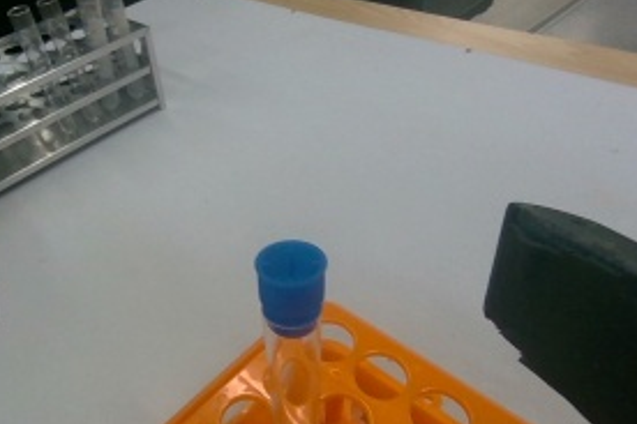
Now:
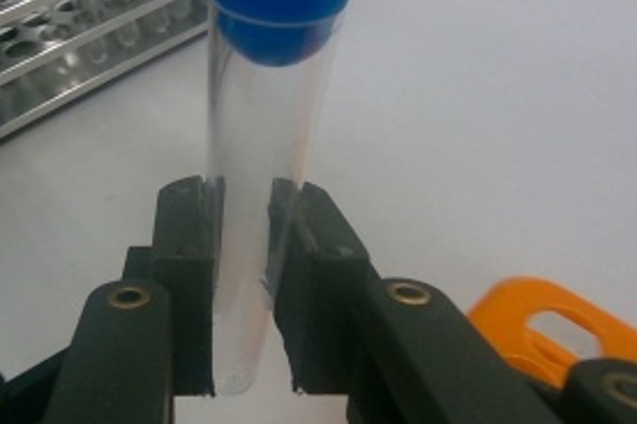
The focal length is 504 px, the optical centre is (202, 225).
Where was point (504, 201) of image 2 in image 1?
[356, 247]
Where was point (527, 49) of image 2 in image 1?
[391, 123]
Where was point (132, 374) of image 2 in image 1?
on the gripper
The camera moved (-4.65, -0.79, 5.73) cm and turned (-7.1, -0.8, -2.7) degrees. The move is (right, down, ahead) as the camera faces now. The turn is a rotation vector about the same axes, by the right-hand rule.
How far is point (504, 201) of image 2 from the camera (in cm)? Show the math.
Match in image 1: (356, 247)
Lens distortion: small
Without the rotation = (356, 247) rotated by (7.1, 0.8, 2.7) degrees = (364, 192)
Disparity in x = 364 - 504 = -140 px
Pixels from centre = 364 - 202 = 162 px
Depth = (focal length * move right - pixels from centre * move ahead) / disparity = (504 * (-4.65) - 162 * 5.73) / (-140) = (-2343.6 - 928.26) / (-140) = -3271.86 / (-140) = 23.4 cm
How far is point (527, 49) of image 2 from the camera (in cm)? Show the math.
Match in image 1: (391, 123)
Lens distortion: small
Without the rotation = (391, 123) rotated by (7.1, 0.8, 2.7) degrees = (412, 65)
Disparity in x = 412 - 527 = -115 px
Pixels from centre = 412 - 202 = 210 px
Depth = (focal length * move right - pixels from centre * move ahead) / disparity = (504 * (-4.65) - 210 * 5.73) / (-115) = (-2343.6 - 1203.3) / (-115) = -3546.9 / (-115) = 30.8 cm
